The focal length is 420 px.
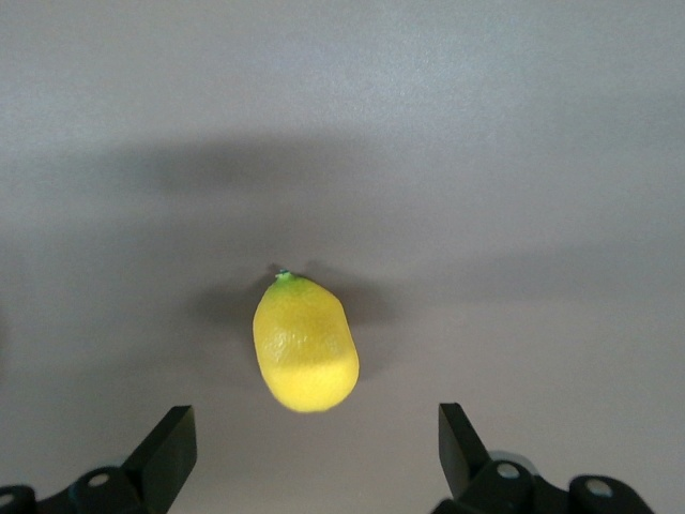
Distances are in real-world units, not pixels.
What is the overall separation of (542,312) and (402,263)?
106 millimetres

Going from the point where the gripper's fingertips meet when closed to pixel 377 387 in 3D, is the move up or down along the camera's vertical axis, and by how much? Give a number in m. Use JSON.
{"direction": "down", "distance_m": 0.035}

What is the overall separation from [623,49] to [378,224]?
0.17 m

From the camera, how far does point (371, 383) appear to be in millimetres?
305

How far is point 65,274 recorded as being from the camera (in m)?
0.27

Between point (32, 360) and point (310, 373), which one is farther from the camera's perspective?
point (32, 360)

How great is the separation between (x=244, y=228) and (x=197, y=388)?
0.420 ft

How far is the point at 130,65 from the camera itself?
0.769 feet

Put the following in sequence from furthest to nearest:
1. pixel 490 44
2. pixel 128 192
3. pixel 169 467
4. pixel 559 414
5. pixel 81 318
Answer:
pixel 559 414
pixel 81 318
pixel 128 192
pixel 490 44
pixel 169 467

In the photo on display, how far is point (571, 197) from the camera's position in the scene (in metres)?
0.26

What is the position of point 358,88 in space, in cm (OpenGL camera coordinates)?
(0.8, 9.9, -24.1)

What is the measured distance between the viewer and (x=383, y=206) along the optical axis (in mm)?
263

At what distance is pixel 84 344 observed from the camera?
0.29m

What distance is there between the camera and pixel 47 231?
0.26 m

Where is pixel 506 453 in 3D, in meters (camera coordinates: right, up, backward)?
(0.129, -0.155, -0.328)

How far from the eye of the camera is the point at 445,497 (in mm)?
341

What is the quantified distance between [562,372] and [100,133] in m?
0.35

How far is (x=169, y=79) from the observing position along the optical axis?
0.24 meters

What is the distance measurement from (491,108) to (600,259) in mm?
128

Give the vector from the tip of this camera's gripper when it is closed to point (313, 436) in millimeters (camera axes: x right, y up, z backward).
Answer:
(-14, -77, -155)

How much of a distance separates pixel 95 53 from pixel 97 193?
0.08 metres

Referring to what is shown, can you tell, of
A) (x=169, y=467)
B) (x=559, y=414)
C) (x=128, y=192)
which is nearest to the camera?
(x=169, y=467)

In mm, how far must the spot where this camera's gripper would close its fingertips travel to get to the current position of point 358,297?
125

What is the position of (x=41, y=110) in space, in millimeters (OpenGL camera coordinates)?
(-178, 87, -241)

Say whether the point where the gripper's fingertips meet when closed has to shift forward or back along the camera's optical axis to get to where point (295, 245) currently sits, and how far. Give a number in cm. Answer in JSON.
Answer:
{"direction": "forward", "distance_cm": 10.7}

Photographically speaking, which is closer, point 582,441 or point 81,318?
point 81,318

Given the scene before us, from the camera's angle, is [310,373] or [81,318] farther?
[81,318]
